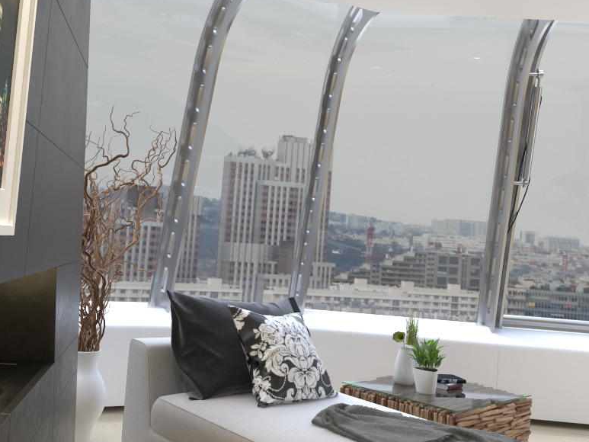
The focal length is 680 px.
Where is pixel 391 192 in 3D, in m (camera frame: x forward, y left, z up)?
(5.92, -0.84, 0.25)

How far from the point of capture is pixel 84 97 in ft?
9.71

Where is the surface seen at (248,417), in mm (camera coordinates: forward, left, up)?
(3372, 227, -970)

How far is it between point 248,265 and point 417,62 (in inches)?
88.0

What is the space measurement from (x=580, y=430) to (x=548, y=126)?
8.15ft

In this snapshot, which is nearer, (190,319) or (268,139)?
(190,319)

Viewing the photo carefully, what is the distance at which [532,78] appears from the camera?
5.38m

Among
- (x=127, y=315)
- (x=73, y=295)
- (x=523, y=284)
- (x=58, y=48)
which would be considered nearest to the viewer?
(x=58, y=48)

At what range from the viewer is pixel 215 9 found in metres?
4.92

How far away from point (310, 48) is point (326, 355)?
8.32 feet

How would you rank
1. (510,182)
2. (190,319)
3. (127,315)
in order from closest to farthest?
(190,319) < (127,315) < (510,182)

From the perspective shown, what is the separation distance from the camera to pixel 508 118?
5.67m

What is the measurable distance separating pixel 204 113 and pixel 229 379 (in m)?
2.13

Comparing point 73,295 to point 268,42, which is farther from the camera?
point 268,42

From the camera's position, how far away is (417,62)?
5.60 metres

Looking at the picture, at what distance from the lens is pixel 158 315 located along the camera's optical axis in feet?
17.1

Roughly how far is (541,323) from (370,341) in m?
1.53

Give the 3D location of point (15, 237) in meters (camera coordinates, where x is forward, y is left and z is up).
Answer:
(1.81, 0.76, -0.04)

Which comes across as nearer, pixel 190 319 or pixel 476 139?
pixel 190 319

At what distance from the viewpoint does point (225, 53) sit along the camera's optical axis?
17.1 ft

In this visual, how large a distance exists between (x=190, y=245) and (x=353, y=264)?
150 cm

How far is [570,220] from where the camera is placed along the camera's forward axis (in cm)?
590

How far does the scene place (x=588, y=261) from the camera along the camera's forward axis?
19.6 ft
